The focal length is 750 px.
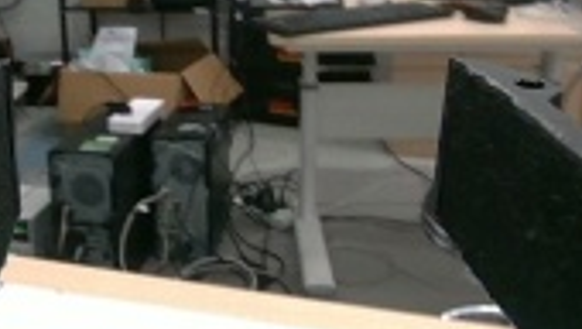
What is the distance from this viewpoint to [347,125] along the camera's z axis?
6.702 feet

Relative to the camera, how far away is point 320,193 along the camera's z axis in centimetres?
245.5

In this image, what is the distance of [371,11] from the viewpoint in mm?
1652

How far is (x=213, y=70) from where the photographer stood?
2.74 m

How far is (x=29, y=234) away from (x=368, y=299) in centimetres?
81.2

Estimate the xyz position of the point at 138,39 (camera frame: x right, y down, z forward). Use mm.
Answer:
(-700, -573, 3333)

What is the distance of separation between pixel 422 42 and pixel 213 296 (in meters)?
1.07

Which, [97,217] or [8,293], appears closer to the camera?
[8,293]

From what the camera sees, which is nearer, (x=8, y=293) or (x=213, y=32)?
(x=8, y=293)

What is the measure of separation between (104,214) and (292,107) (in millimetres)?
1432

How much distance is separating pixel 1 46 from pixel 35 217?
1777 millimetres

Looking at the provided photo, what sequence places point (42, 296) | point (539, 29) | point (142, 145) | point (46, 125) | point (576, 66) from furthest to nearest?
point (46, 125), point (576, 66), point (142, 145), point (539, 29), point (42, 296)

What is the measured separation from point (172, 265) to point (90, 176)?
351 millimetres

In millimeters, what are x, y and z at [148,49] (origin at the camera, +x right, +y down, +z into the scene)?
(-560, -450, 2866)

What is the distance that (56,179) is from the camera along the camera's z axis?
170.6 centimetres

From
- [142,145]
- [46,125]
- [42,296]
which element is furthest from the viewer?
[46,125]

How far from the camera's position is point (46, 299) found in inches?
20.18

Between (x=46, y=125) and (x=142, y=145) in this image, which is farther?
(x=46, y=125)

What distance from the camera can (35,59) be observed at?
11.415 feet

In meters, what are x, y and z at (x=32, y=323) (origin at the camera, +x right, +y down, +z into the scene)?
(-0.172, 0.107, 0.486)

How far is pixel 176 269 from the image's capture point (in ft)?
6.21

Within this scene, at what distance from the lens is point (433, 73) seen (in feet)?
8.47

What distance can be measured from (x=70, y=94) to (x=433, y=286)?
57.32 inches
